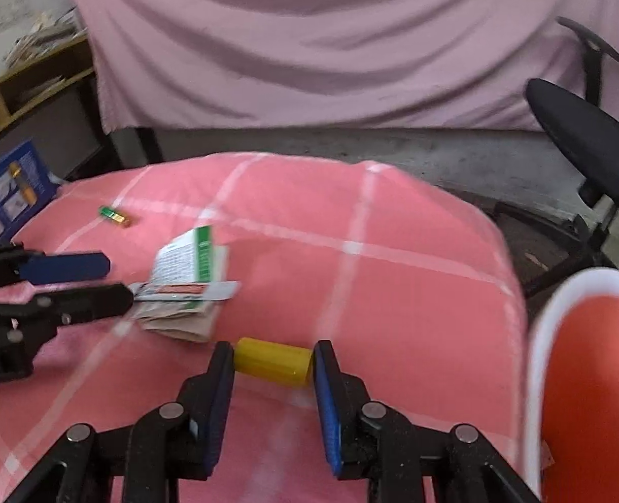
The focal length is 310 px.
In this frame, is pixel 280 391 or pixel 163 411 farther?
pixel 280 391

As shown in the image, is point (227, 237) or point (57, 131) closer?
point (227, 237)

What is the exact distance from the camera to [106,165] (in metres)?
1.243

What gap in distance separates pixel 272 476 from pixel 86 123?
1.581 m

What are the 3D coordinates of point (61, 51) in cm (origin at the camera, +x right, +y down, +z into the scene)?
(-76.5, -68.6, 60.8)

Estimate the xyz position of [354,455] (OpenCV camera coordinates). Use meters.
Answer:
(0.013, 0.049, 0.064)

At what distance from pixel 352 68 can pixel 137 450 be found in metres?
0.924

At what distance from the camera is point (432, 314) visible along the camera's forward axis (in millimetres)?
149

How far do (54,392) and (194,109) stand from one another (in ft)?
3.383

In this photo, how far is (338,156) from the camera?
1.087m

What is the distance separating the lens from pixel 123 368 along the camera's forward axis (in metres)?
0.124

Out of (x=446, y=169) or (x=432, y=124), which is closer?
(x=432, y=124)

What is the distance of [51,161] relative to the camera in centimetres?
95.2

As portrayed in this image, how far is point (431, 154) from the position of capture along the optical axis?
0.971 m

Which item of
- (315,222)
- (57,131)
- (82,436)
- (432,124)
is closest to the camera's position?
(82,436)

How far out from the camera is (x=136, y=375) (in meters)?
0.122

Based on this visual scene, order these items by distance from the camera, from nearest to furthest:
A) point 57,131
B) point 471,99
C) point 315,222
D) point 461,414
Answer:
point 461,414 < point 315,222 < point 471,99 < point 57,131

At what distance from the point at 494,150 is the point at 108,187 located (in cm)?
106.7

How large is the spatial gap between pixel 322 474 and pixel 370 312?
0.263 feet

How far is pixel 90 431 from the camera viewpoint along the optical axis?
56mm

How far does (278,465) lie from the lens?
94 mm

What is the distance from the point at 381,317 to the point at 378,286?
0.021 metres

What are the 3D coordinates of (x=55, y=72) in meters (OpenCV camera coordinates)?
(-0.835, -0.653, 0.670)
